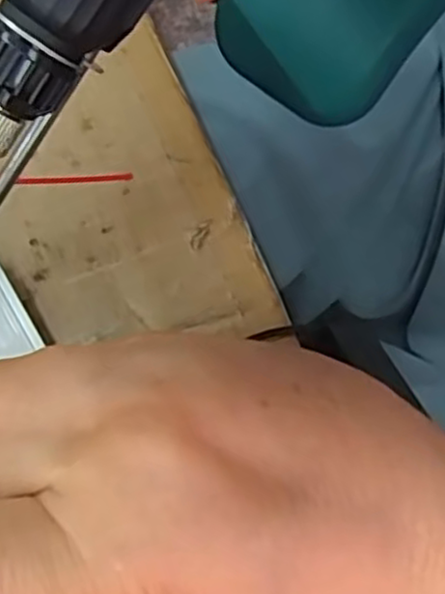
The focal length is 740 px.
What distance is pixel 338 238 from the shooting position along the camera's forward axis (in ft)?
1.378

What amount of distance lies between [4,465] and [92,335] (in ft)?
0.269

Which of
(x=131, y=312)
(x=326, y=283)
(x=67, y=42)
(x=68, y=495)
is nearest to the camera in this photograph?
(x=68, y=495)

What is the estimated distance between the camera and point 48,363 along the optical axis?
109mm

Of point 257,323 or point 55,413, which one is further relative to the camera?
point 257,323

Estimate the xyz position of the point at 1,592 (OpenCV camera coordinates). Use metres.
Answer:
(-0.027, 0.036, 0.089)

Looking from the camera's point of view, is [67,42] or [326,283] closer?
[67,42]

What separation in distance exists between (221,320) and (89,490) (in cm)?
9.4

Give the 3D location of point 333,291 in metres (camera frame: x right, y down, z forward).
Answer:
(0.066, -0.004, 0.456)

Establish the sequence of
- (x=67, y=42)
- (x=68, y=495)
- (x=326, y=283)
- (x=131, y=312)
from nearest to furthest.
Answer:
(x=68, y=495), (x=67, y=42), (x=131, y=312), (x=326, y=283)

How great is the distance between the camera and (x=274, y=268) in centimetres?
43.3

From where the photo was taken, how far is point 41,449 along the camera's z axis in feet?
0.335

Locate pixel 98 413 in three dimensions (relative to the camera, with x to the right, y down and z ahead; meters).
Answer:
(-0.017, 0.016, 0.101)

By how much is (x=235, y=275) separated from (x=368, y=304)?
0.287 m

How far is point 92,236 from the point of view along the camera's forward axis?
0.625ft

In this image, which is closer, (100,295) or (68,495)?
(68,495)

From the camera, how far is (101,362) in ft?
0.348

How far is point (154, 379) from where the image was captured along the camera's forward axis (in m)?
0.103

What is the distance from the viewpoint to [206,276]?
0.189m

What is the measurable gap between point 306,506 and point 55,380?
0.040m

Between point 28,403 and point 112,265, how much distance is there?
0.087 meters

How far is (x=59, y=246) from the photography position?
190mm
